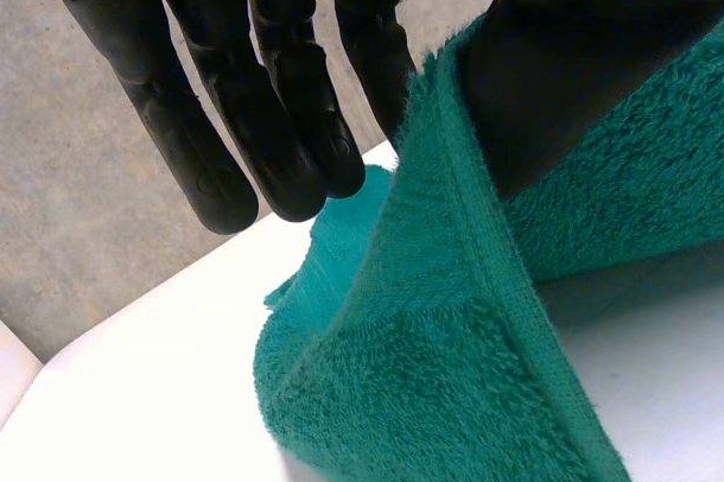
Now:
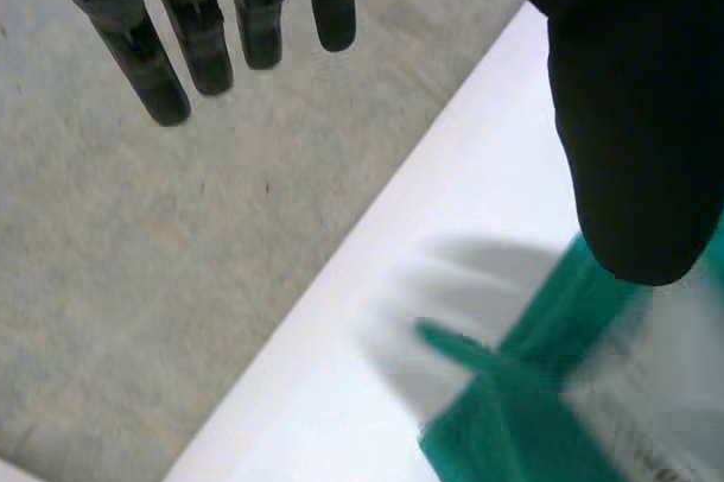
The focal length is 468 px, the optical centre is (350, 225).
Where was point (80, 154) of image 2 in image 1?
[99, 87]
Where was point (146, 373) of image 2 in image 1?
[91, 258]
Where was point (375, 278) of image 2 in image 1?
[274, 245]
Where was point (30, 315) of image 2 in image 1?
[20, 187]
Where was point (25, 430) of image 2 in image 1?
out of view
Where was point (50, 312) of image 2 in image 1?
[36, 191]
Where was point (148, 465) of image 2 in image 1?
[68, 325]
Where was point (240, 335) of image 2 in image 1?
[169, 255]
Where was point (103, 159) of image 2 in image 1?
[115, 97]
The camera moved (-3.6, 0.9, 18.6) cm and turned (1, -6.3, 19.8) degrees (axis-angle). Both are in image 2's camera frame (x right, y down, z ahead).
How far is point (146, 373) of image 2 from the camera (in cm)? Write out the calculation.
In image 1: (91, 258)
Lens distortion: small
Corrected for the turn = (91, 258) rotated by (-1, 6.3, -19.8) degrees = (179, 338)
Shift in y = 338 - 373 = -35 px
Pixels from centre = 338 - 225 = 113 px
Depth = (focal length * move down - pixels from centre * move ahead) / shift = (468 * 0.9 - 113 * 18.6) / (-35) = (421.2 - 2101.8) / (-35) = -1680.6 / (-35) = 48.0 cm
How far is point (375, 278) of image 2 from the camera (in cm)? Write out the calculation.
In image 1: (274, 245)
Lens distortion: small
Corrected for the turn = (274, 245) rotated by (-1, 6.3, -19.8) degrees = (338, 268)
Shift in x = 338 - 375 = -37 px
Pixels from centre = 338 - 350 = -12 px
Depth = (focal length * move right - pixels from centre * move ahead) / shift = (468 * (-3.6) - (-12) * 18.6) / (-37) = (-1684.8 - (-223.2)) / (-37) = -1461.6 / (-37) = 39.5 cm
